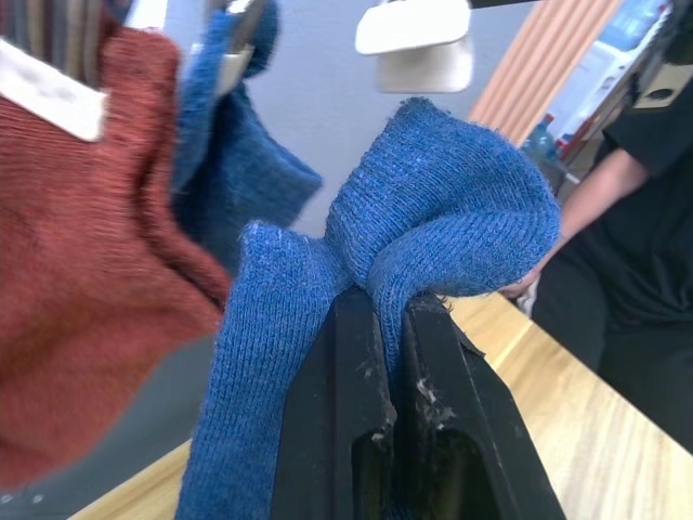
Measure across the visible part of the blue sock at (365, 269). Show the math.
Actual size ≈ 8.7 cm
Edge pixels: (195, 431), (502, 139)
Size in the image = √((502 − 195)² + (431 − 139)²) = 424 px
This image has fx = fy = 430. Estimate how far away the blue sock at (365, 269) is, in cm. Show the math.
Distance = focal length × actual size ÷ size in the image = 430 × 8.7 ÷ 424 = 8.8 cm
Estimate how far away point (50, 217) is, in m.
0.096
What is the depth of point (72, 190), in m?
0.094
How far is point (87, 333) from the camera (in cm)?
12.3
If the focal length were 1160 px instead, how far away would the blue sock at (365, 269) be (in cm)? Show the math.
Distance = focal length × actual size ÷ size in the image = 1160 × 8.7 ÷ 424 = 23.8 cm
